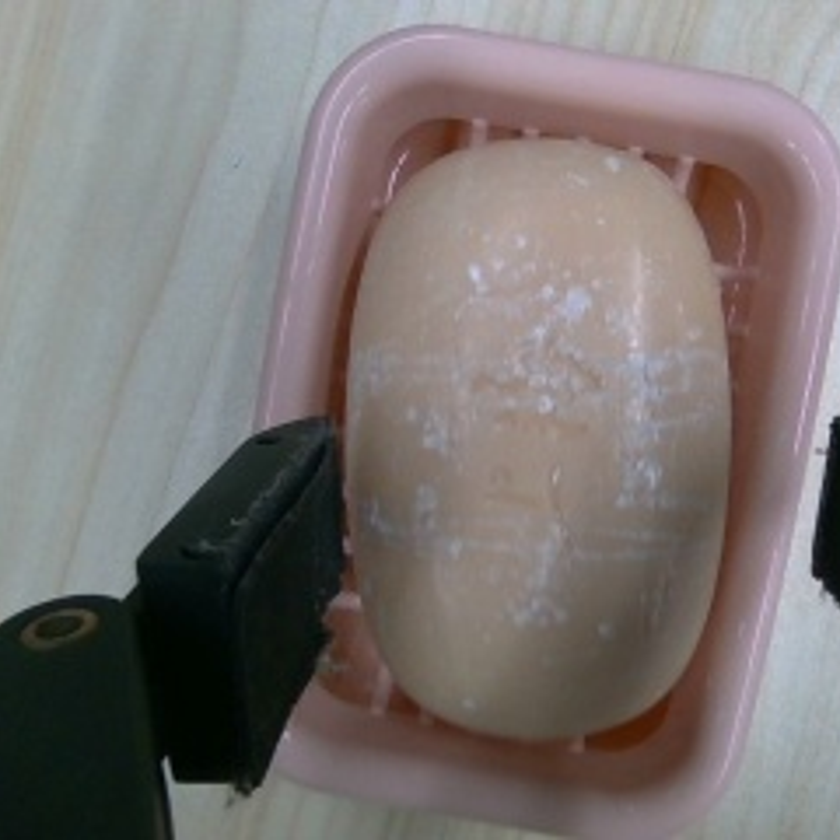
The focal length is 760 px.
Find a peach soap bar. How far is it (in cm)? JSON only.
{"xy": [537, 400], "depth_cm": 10.4}
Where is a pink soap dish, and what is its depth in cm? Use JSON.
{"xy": [439, 89], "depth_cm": 12.5}
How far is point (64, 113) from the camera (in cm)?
14.8
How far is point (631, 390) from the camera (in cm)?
10.4
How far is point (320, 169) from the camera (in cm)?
12.3
